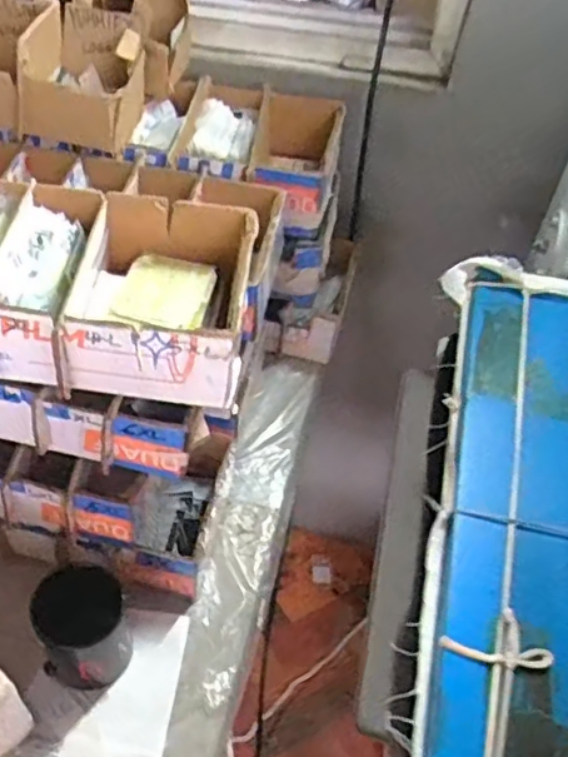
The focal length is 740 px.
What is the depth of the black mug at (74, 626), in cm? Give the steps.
Edges: (80, 563), (80, 689)
True size ≈ 11.2 cm
Size in pixels = 689 - 563 = 126 px
Depth = focal length * true size / size in pixels = 740 * 11.2 / 126 = 65.8 cm
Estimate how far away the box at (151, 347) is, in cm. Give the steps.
Edges: (166, 199), (140, 398)
True size ≈ 16.3 cm
Size in pixels = sqrt((166 - 140)^2 + (398 - 199)^2) = 201 px
Depth = focal length * true size / size in pixels = 740 * 16.3 / 201 = 60.0 cm
